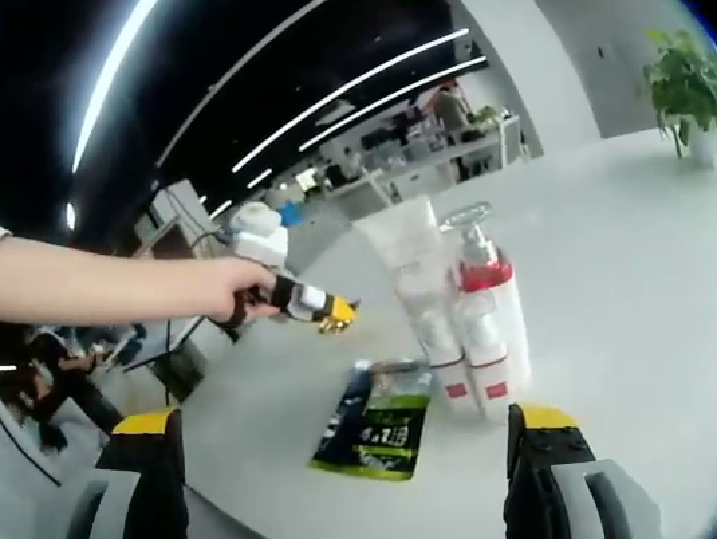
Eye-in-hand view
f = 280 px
> Out of the red-collared pump bottle at <484, 317> and the point at <444, 364>, which one is the farther away?
a: the point at <444, 364> b: the red-collared pump bottle at <484, 317>
a
> Out of the upright white tube at <412, 287> and the dark green sachet at <382, 421>, which one is the farther away?
a: the dark green sachet b: the upright white tube
a
> Out of the point at <468, 310> and the point at <256, 429>, which one is the farther away?
a: the point at <256, 429> b: the point at <468, 310>
a
> Out of the point at <584, 250> and the point at <389, 48>, which one is the farther away?
a: the point at <389, 48> b: the point at <584, 250>
a
